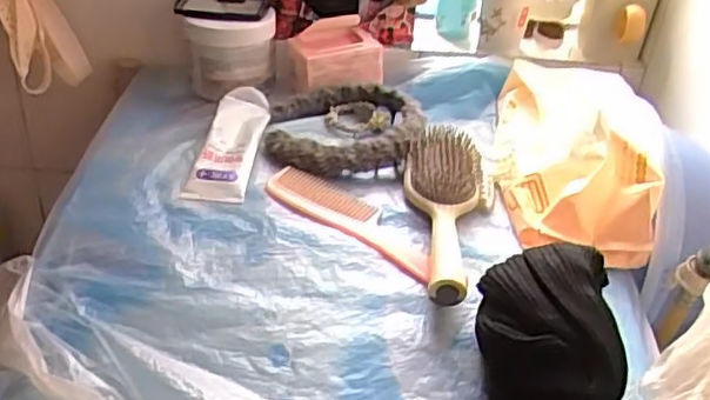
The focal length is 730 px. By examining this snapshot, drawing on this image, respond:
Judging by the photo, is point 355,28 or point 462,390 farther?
point 355,28

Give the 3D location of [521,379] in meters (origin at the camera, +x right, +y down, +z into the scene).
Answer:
(0.110, 0.118, 0.482)

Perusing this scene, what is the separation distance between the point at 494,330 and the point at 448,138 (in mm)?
239

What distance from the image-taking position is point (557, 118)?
750 millimetres

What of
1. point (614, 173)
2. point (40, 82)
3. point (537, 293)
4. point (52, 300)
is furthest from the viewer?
point (40, 82)

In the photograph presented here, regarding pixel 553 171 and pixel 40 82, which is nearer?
pixel 553 171

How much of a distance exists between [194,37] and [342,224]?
30.5 centimetres

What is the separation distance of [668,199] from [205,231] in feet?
1.327

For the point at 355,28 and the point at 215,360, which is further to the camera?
the point at 355,28

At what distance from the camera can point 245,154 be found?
703 millimetres

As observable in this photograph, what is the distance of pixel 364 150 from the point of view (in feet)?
2.251

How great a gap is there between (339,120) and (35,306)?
1.171ft

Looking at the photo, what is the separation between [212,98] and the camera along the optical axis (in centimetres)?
80.4

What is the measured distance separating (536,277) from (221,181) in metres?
0.306

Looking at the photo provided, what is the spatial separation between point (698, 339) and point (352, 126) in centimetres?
41.5

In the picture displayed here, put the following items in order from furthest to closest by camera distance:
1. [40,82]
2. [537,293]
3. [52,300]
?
1. [40,82]
2. [52,300]
3. [537,293]

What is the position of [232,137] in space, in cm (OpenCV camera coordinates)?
(-12.3, -6.3, 73.0)

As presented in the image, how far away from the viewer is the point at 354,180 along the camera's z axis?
704 millimetres

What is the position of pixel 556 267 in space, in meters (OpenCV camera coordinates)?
(0.146, 0.049, 0.532)

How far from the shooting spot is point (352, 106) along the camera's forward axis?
0.789m

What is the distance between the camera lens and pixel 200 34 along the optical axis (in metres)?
0.796

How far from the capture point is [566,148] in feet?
2.282

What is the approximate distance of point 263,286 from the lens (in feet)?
1.948
